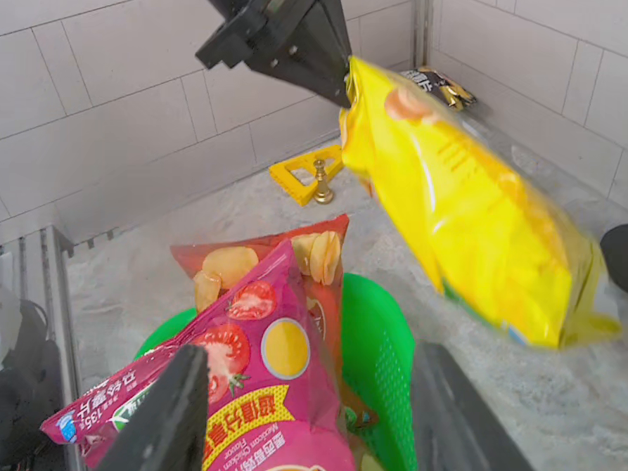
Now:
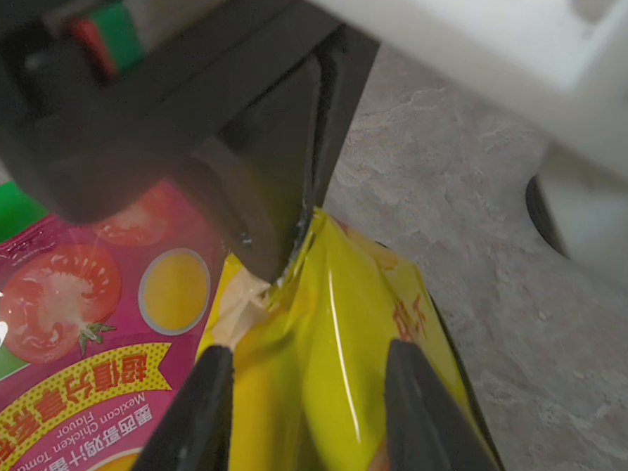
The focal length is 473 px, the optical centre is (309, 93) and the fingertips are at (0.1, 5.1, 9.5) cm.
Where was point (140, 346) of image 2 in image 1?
[268, 389]
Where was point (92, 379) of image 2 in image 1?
[241, 414]
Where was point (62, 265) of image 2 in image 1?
[212, 338]
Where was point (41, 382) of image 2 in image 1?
[209, 418]
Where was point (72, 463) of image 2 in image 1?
out of view
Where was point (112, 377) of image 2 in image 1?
[254, 412]
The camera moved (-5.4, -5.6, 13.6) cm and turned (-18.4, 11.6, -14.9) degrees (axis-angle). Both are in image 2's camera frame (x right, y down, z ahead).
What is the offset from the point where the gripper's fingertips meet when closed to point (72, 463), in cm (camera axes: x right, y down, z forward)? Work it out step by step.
Match in image 1: out of view, so can't triangulate
Estimated depth ~ 21.8 cm
Right of the camera ~ -10.9 cm
Down from the camera ~ 15.9 cm
From the fingertips = (right, down, depth) - fingertips = (-10.9, 15.9, 21.8) - (0.1, 5.1, 9.5) = (-11.0, 10.8, 12.3) cm
Between the fingers? no
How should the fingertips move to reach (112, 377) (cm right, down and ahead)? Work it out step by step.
Match in image 1: (254, 412)
Lens distortion: small
Without the rotation = (254, 412) rotated by (18.4, -11.6, 14.9) degrees = (112, 204)
Parallax in y = 204 - 377 = -173 px
Pixels from centre = 204 - 93 = 111 px
Depth = (focal length * move down - pixels from centre * move ahead) / parallax = (473 * (-5.6) - 111 * 13.6) / (-173) = (-2648.8 - 1509.6) / (-173) = -4158.4 / (-173) = 24.0 cm
Right of the camera ~ -10.0 cm
Down from the camera ~ 13.4 cm
From the fingertips = (right, down, depth) - fingertips = (-10.0, 13.4, 24.0) - (0.1, 5.1, 9.5) = (-10.1, 8.3, 14.5) cm
Between the fingers? no
